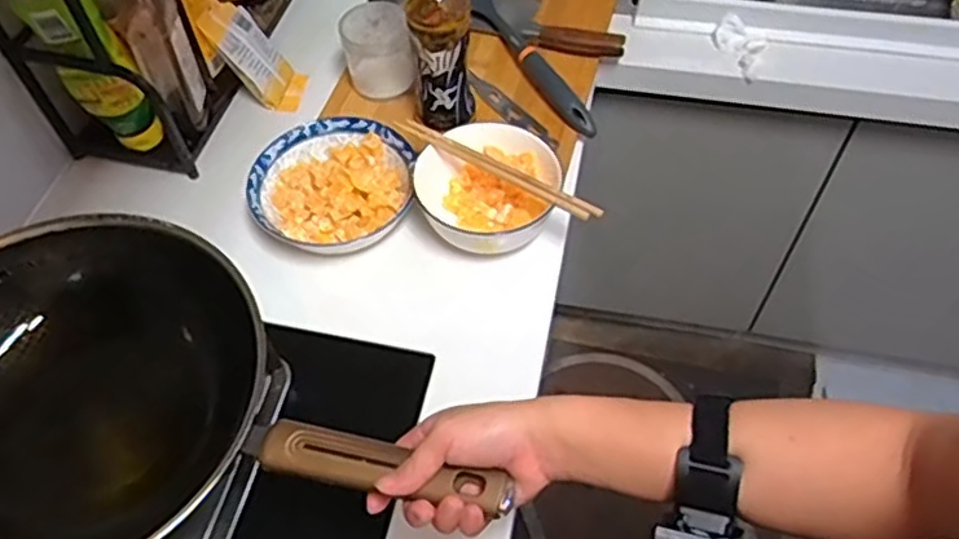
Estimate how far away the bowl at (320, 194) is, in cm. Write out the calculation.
Edges: (245, 189), (412, 189)
Physical size ≈ 18.3 cm
Size in the image = 412 - 245 = 167 px
Focal length ≈ 770 px
Distance = focal length * physical size / size in the image = 770 * 18.3 / 167 = 84.4 cm
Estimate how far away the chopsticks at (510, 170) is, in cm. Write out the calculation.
Edges: (403, 122), (598, 217)
Physical size ≈ 22.1 cm
Size in the image = sqrt((598 - 403)^2 + (217 - 122)^2) = 217 px
Distance = focal length * physical size / size in the image = 770 * 22.1 / 217 = 78.4 cm
